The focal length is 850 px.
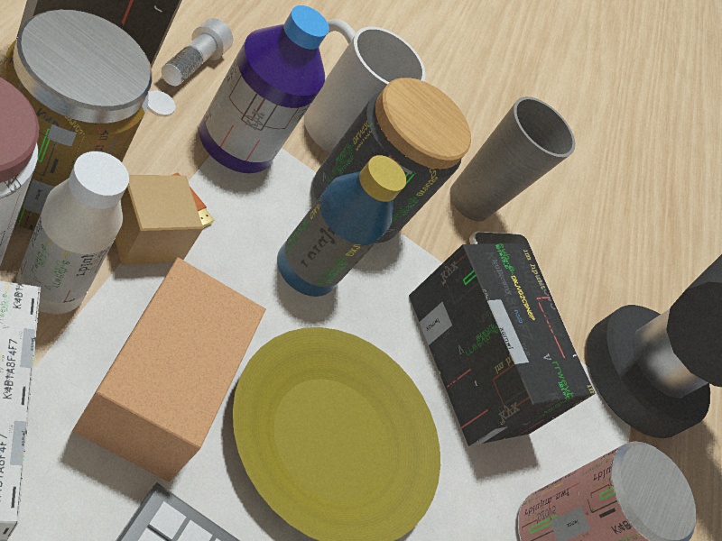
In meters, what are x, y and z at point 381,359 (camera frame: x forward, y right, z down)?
(0.640, 0.015, 0.067)

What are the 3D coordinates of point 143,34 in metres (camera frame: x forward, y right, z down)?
(0.594, -0.151, -0.164)

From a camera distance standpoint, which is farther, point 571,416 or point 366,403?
point 571,416

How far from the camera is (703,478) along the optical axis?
778 mm

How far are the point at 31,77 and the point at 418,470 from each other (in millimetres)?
361

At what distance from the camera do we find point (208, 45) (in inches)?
28.35

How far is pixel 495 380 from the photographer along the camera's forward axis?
24.87 inches

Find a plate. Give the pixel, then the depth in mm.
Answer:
[336,436], 598 mm

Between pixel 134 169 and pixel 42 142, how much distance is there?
0.143 metres

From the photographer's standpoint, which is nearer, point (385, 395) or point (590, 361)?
point (385, 395)

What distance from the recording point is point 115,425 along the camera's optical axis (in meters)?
0.492

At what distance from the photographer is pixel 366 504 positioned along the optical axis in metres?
0.578

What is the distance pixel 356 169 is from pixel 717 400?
455 millimetres

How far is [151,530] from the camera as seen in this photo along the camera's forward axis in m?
0.490

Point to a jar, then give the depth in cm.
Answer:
(407, 138), 62.9 cm

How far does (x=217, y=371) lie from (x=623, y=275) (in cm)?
51.8

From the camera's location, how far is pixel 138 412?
478mm

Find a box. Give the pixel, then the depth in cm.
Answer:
[171, 372], 50.1 cm

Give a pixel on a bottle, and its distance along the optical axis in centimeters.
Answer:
(75, 232), 48.2 centimeters

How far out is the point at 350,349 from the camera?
2.076 ft

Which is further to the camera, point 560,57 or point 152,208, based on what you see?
point 560,57
